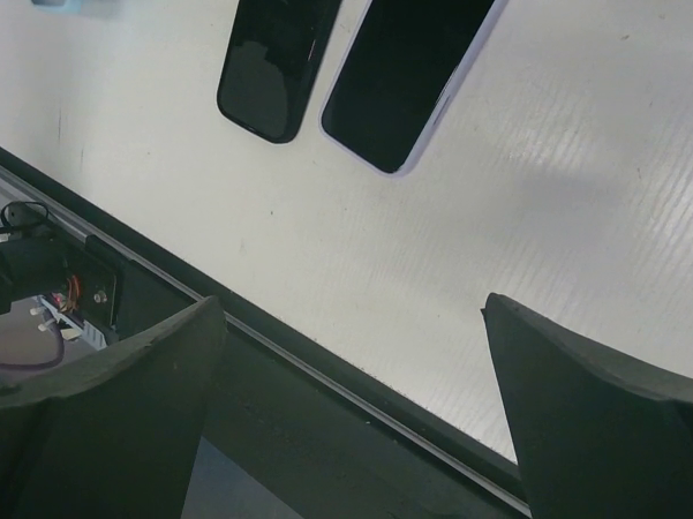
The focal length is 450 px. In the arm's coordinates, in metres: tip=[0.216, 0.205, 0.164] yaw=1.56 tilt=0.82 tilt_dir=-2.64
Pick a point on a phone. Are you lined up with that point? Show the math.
Phone: at (289, 5)
Spot straight below the gripper: (471, 235)
Gap right in the image ≈ -0.126 m
Gap up in the image ≈ 0.150 m
Image right, in the arm's axes = (cos(yaw), sin(yaw)) = (cos(1.56), sin(1.56)) = (0.011, 1.000)
Image up, in the arm's axes = (-sin(yaw), cos(yaw)) = (-1.000, 0.011)
Move = gap right · image right + gap up · image up = -0.126 · (0.011, 1.000) + 0.150 · (-1.000, 0.011) = (-0.151, -0.124) m
Goal = tip + move = (0.216, 0.205) + (-0.151, -0.124) = (0.065, 0.081) m
Distance to move = √((-0.151)² + (-0.124)²) = 0.195 m
Lined up (within 0.02 m)? 0.195 ≥ 0.02, so no
